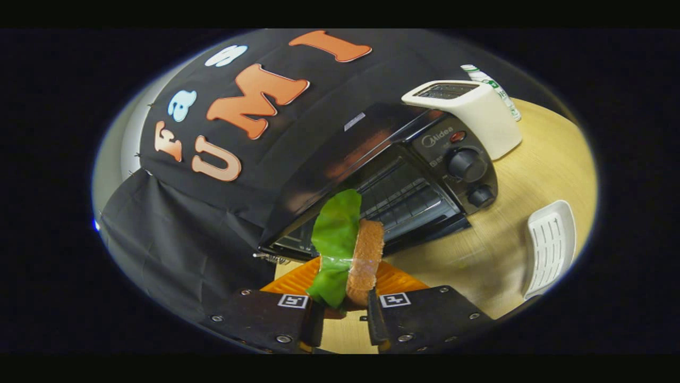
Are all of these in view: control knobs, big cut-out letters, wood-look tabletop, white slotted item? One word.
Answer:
Yes
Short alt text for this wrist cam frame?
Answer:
Gripper in front of a black Midea oven
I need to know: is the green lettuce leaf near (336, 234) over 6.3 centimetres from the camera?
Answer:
yes
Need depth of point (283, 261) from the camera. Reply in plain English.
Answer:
Roughly 60.2 centimetres from the viewpoint.
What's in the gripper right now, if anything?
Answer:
It's holding a green leaf and a brown bread-like piece together.
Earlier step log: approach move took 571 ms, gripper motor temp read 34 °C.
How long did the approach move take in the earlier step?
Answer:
The approach move took 571 ms.
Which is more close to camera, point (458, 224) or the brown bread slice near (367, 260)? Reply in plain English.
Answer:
It's the brown bread slice near (367, 260).
